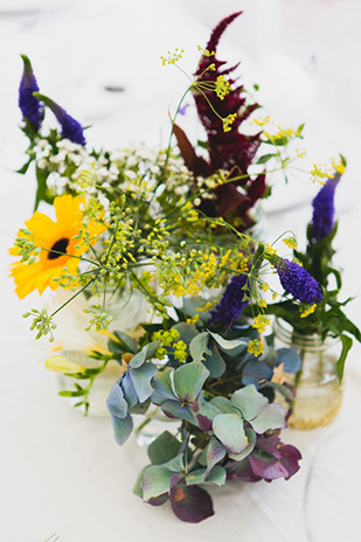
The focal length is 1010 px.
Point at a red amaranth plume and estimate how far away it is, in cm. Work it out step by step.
Pixel: (221, 140)
Endpoints: (216, 26), (242, 227)
Apparent size = √((242 − 216)² + (227 − 26)²) = 203 px
Actual size ≈ 16.5 cm
Distance from the camera = focal length × actual size ÷ apparent size = 1010 × 16.5 ÷ 203 = 82.1 cm
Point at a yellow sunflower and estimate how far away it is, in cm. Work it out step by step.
Pixel: (53, 247)
Endpoints: (19, 297), (83, 200)
Apparent size = √((83 − 19)² + (297 − 200)²) = 116 px
Actual size ≈ 8.8 cm
Distance from the camera = focal length × actual size ÷ apparent size = 1010 × 8.8 ÷ 116 = 76.6 cm
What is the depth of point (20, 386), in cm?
92.3
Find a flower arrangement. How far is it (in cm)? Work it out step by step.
Pixel: (179, 282)
Endpoints: (165, 61), (210, 513)
Apparent size = √((210 − 165)² + (513 − 61)²) = 454 px
Actual size ≈ 35.3 cm
Distance from the camera = focal length × actual size ÷ apparent size = 1010 × 35.3 ÷ 454 = 78.5 cm
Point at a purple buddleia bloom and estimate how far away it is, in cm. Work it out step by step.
Pixel: (27, 96)
Endpoints: (23, 55), (34, 129)
Apparent size = √((34 − 23)² + (129 − 55)²) = 75 px
Actual size ≈ 6.0 cm
Distance from the camera = focal length × actual size ÷ apparent size = 1010 × 6.0 ÷ 75 = 80.8 cm
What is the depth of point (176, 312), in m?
0.817
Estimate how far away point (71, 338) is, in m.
0.839
